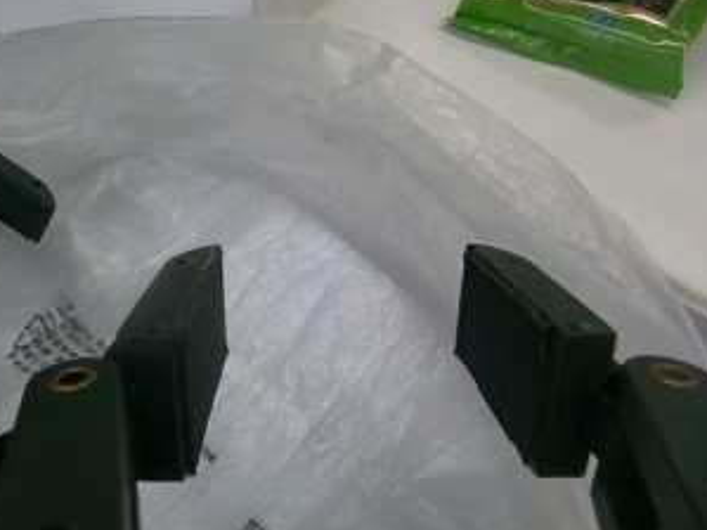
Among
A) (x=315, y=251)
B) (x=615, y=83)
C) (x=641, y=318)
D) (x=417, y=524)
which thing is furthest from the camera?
(x=615, y=83)

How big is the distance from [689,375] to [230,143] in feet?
0.712

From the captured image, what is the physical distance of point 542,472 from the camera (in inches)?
3.20

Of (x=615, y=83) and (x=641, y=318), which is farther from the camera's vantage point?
(x=615, y=83)

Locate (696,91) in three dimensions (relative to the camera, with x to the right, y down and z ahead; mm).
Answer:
(153, -78, 242)

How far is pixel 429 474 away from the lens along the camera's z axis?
0.165 meters

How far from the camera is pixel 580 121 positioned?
239 mm

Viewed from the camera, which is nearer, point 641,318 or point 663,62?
point 641,318

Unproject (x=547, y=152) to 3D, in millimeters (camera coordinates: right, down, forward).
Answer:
(79, -46, 218)

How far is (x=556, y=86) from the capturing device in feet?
0.829

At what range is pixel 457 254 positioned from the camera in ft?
0.675

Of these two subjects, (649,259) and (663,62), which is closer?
(649,259)

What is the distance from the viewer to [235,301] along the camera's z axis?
20.6 centimetres

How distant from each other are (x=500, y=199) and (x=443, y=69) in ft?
0.313

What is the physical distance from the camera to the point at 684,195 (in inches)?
8.42

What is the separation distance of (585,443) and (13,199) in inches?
8.02

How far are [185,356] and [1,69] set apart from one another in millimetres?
210

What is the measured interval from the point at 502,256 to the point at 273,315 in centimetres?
11.8

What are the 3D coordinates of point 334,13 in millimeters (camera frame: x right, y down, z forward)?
(-12, -145, 297)

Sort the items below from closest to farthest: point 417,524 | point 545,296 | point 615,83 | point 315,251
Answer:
1. point 545,296
2. point 417,524
3. point 315,251
4. point 615,83

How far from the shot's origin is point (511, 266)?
9.8 cm

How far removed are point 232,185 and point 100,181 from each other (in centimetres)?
6.3

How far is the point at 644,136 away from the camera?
0.760 ft
